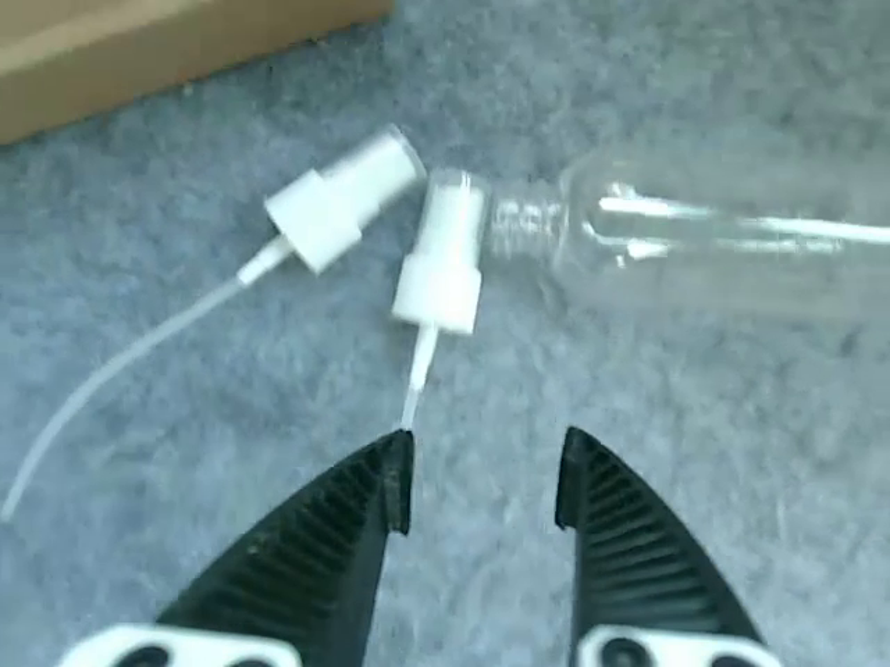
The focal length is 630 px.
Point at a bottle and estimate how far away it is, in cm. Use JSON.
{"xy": [718, 232], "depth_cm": 18.6}
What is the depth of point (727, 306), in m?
0.19
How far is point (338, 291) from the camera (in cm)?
18.4
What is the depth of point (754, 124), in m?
0.18
